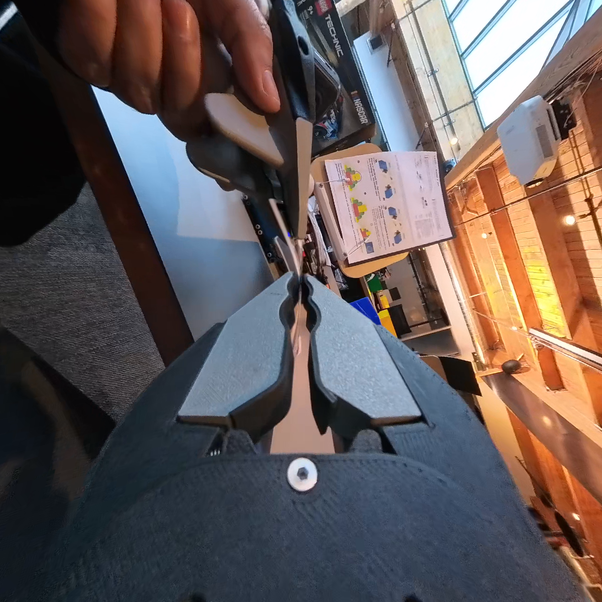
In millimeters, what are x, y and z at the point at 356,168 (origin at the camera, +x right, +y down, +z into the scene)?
(152, -365, 695)

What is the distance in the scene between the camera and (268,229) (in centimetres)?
34.2

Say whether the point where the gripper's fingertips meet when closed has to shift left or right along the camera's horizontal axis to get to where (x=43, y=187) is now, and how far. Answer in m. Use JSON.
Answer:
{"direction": "left", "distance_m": 0.295}

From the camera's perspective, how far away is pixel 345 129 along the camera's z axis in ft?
2.290

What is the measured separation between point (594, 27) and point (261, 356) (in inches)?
140.88

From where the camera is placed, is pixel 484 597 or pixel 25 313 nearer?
pixel 484 597

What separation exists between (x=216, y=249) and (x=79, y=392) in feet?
0.476

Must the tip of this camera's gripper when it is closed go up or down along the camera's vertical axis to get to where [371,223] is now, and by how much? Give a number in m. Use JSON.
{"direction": "up", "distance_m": 0.207}

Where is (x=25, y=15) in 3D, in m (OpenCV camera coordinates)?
(-0.120, -0.125, 0.110)

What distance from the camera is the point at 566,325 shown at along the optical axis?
3.848 meters

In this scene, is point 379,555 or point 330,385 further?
point 330,385

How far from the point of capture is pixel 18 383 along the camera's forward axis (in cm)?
13.7

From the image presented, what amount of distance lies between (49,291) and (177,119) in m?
0.831

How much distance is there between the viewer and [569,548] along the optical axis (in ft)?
13.715

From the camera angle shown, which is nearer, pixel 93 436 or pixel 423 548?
pixel 423 548

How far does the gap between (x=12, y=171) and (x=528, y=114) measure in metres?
3.678

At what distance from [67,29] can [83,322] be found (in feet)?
2.806

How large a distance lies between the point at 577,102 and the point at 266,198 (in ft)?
13.856

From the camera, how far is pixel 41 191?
0.961ft

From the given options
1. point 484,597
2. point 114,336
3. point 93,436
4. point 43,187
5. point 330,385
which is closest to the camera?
point 484,597

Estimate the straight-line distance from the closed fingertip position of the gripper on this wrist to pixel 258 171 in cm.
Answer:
7.4

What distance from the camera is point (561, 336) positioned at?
420.8cm

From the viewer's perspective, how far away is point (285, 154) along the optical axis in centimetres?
14.1

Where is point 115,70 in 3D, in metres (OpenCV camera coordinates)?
(-0.092, -0.114, 0.125)

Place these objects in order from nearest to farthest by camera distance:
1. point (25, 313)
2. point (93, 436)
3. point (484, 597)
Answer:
point (484, 597), point (93, 436), point (25, 313)

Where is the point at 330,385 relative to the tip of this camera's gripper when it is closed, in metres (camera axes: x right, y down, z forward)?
(0.009, 0.038, -0.080)

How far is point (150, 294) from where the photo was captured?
6.61 inches
